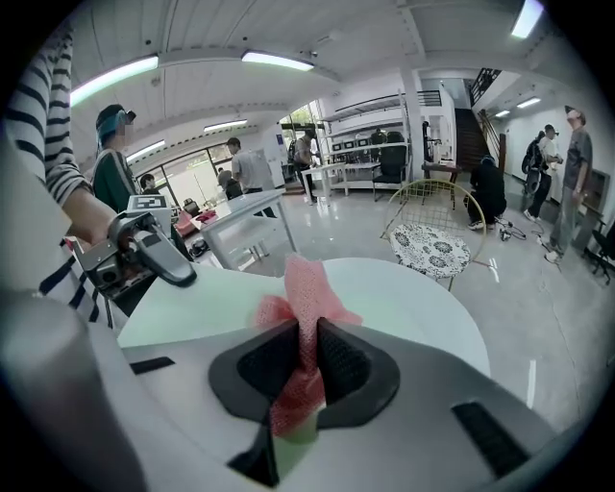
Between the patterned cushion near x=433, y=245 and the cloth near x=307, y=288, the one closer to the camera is the cloth.
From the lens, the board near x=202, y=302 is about 0.12 metres away.
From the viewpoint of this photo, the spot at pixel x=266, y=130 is 4.45 metres away.
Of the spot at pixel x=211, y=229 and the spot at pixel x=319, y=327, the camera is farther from the spot at pixel x=211, y=229.
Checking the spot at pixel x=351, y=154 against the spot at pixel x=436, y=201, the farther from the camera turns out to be the spot at pixel x=351, y=154.
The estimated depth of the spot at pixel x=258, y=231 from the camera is 1.06 metres.
